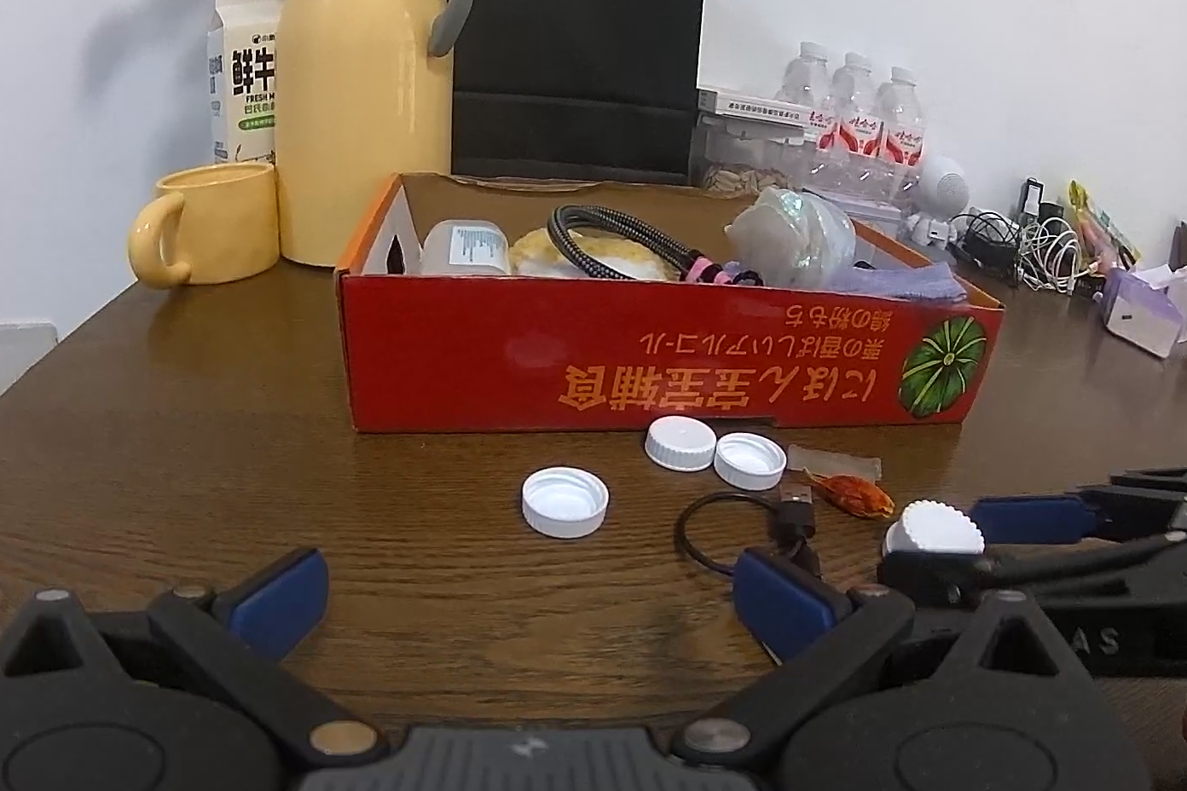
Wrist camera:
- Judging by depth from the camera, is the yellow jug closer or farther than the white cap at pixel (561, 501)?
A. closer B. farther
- B
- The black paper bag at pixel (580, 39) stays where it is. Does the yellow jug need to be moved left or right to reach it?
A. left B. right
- B
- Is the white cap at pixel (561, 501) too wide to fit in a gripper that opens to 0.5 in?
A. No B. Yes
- B
